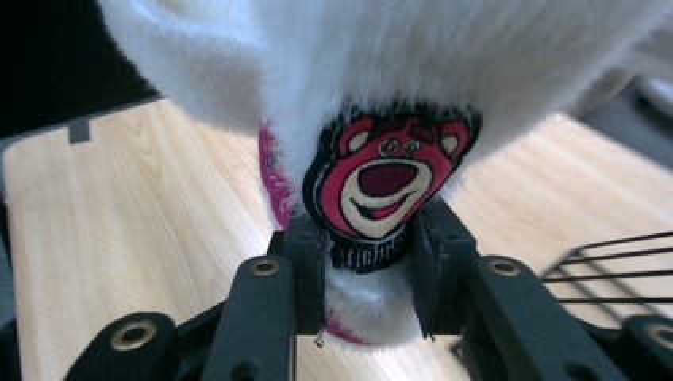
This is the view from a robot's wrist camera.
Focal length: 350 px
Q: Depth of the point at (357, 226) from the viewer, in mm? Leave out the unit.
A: 81
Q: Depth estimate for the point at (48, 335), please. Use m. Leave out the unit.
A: 0.241
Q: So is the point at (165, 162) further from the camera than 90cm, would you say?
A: No.
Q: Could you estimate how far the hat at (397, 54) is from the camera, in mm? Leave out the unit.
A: 54
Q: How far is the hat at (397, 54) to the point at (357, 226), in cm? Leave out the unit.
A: 4.1
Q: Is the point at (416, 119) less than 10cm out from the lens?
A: Yes.
